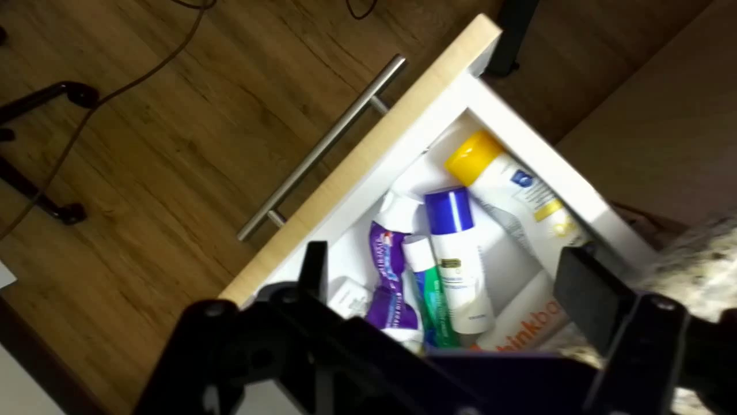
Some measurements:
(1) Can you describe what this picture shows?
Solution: A black gripper is above an open white drawer with a light wood front, which holds several bottles and tubes, with a wood-look floor below.
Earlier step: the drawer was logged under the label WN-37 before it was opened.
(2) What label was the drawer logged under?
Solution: WN-37
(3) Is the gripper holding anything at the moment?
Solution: No, the gripper doesn't appear to be holding anything.
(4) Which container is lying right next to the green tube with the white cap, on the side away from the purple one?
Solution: The white bottle with the blue cap
(5) The purple tube at 391,276 to the metal bar handle at 325,147, how far, in m? Digits only.
Solution: 0.127
